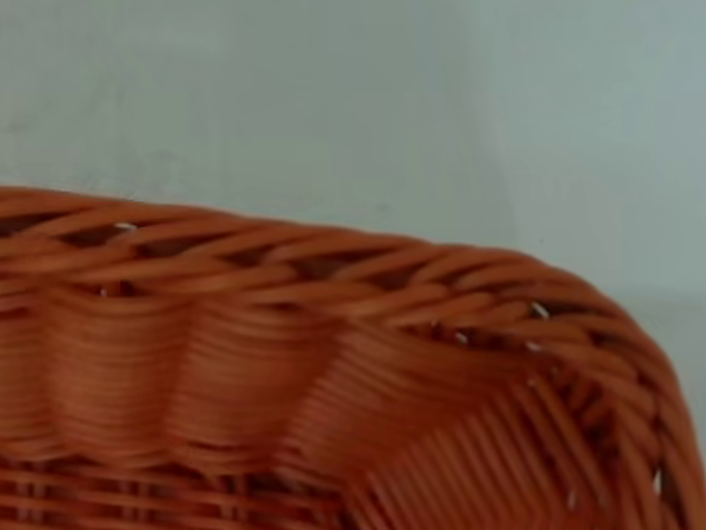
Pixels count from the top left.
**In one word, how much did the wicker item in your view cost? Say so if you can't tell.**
Unknown

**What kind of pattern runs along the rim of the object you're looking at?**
A braided, twisted weave

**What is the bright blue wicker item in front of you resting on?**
It's orange, on a pale surface.

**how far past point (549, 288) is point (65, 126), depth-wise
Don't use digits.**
Seven centimetres.

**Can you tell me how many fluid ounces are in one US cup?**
8 fluid ounces

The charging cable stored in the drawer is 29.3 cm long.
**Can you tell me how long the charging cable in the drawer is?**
The charging cable in the drawer is 29.3 cm long.

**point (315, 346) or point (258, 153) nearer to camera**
Point (315, 346).

